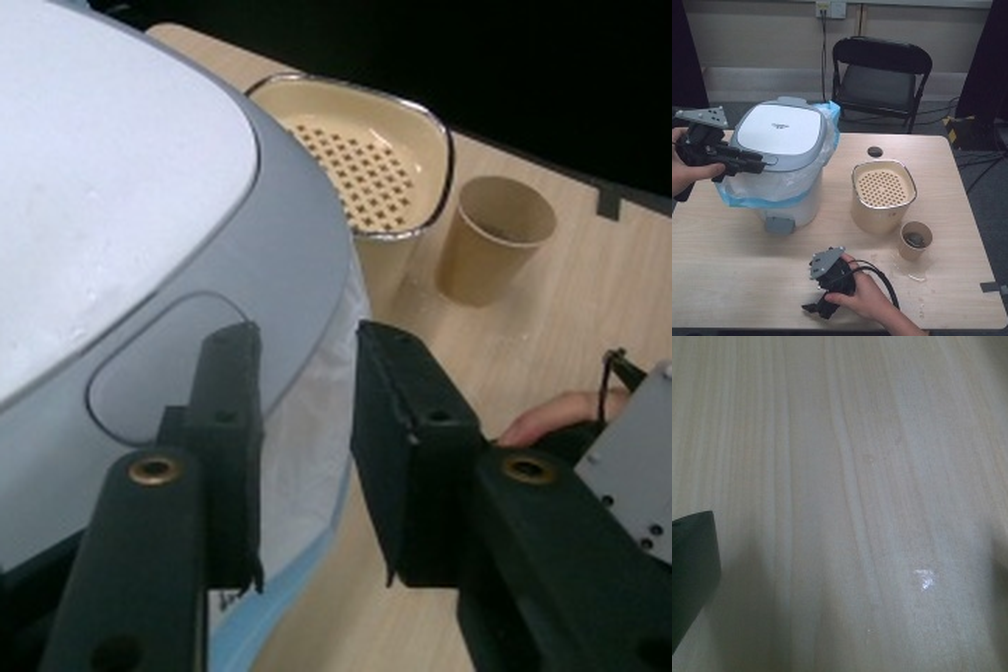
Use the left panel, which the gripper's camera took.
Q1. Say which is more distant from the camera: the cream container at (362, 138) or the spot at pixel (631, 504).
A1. the cream container at (362, 138)

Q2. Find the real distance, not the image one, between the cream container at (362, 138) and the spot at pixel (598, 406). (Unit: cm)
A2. 23.2 centimeters

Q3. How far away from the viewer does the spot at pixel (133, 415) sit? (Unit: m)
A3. 0.121 meters

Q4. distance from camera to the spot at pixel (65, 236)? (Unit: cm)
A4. 14.1 centimeters

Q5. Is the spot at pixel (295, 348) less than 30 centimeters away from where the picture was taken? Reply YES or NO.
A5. YES

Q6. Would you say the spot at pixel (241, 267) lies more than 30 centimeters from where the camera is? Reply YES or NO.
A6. NO

